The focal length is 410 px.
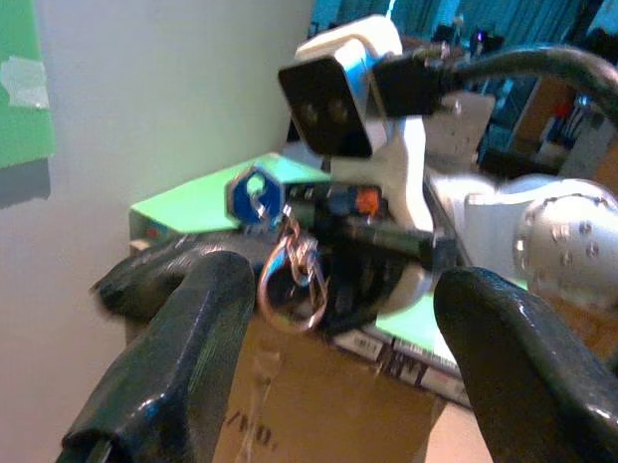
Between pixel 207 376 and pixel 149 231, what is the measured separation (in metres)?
0.637

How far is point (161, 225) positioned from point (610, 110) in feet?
2.049

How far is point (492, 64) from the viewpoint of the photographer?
117 millimetres

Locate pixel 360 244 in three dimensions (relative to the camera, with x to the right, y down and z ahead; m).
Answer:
(0.018, 0.005, 0.144)

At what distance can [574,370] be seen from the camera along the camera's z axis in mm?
60

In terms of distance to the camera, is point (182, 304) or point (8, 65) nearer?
point (182, 304)

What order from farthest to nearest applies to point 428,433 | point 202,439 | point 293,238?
point 428,433, point 293,238, point 202,439

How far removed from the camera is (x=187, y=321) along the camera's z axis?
0.069m

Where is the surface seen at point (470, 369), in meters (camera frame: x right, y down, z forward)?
(0.035, 0.030, 0.087)

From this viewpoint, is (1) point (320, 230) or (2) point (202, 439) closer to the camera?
(2) point (202, 439)

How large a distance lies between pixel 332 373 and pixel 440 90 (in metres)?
0.512

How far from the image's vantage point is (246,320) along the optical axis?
0.327ft

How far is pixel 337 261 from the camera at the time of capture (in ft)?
0.510

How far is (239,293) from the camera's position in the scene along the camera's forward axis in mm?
90

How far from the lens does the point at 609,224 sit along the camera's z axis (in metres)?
0.186

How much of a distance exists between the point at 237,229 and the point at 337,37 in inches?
3.07

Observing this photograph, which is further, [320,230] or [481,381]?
[320,230]

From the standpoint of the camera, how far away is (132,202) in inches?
26.12

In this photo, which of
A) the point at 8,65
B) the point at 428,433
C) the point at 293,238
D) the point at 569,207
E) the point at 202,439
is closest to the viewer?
the point at 202,439

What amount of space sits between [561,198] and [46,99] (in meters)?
0.482

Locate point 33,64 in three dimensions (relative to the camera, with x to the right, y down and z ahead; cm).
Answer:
(-27.5, -16.7, 40.7)

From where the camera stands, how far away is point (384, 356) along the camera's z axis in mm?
526

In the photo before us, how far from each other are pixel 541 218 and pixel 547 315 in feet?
0.470
